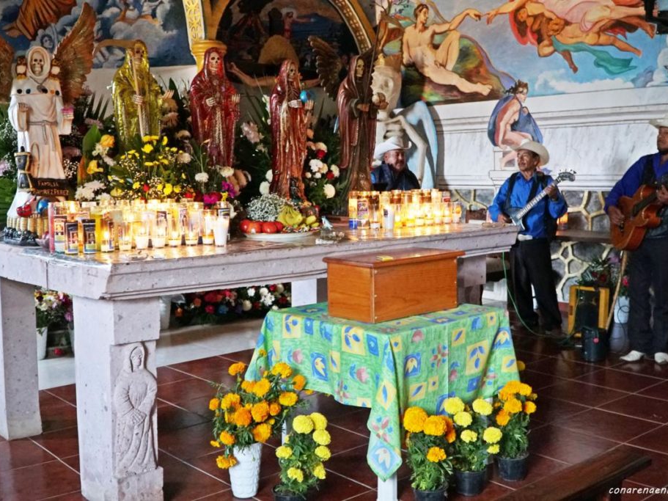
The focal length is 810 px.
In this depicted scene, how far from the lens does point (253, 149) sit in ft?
21.4

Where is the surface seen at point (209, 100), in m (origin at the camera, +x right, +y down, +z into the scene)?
(-0.91, -1.09, 5.89)

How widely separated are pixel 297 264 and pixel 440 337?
99 centimetres

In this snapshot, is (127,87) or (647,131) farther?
(647,131)

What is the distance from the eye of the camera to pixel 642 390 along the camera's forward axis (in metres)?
5.99

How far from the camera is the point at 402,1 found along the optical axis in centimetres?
1055

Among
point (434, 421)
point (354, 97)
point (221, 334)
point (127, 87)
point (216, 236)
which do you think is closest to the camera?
point (434, 421)

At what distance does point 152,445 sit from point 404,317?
140 centimetres

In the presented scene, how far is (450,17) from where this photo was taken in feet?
33.2

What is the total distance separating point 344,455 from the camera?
4671 mm

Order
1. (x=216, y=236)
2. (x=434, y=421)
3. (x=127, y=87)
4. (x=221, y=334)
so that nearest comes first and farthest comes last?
(x=434, y=421) < (x=216, y=236) < (x=127, y=87) < (x=221, y=334)

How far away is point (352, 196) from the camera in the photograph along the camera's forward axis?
5897 mm

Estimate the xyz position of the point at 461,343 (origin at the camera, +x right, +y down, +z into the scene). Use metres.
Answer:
(0.64, 0.47, 4.05)

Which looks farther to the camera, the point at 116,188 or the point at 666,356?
the point at 666,356

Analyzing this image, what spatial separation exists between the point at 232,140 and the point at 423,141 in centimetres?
478

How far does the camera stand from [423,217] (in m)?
6.08

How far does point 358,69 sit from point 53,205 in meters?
3.17

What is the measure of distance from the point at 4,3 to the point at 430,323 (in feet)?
24.7

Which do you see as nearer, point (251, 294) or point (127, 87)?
point (127, 87)

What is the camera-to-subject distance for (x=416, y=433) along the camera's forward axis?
384cm

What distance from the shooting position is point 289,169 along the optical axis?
20.2 feet

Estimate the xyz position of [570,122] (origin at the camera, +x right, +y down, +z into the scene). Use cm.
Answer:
(265, -144, 906)

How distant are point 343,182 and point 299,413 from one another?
239 cm
